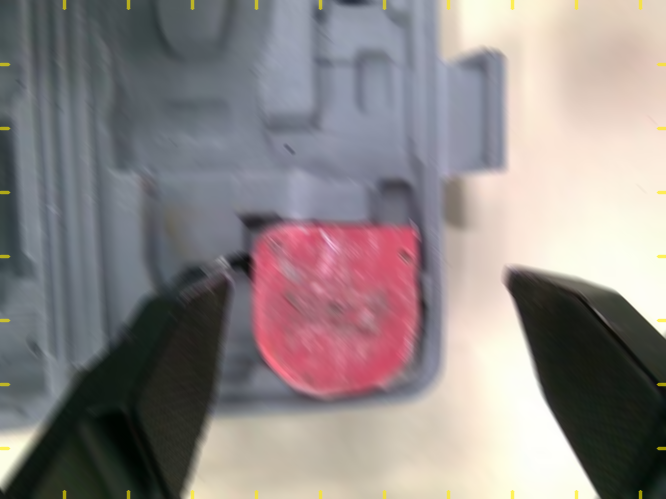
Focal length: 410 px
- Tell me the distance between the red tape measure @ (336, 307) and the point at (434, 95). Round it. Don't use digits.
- Three inches
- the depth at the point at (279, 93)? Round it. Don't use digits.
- Five inches
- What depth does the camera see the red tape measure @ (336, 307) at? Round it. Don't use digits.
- Five inches
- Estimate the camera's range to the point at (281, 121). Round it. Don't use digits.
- Six inches
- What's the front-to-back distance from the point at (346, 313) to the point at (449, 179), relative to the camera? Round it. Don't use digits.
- One inch
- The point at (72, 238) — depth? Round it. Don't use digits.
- Five inches
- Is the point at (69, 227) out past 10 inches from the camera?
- No
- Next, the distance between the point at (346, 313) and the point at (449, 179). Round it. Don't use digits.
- Three inches
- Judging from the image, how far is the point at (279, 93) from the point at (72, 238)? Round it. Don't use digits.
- Three inches
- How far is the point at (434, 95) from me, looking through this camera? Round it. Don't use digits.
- Five inches
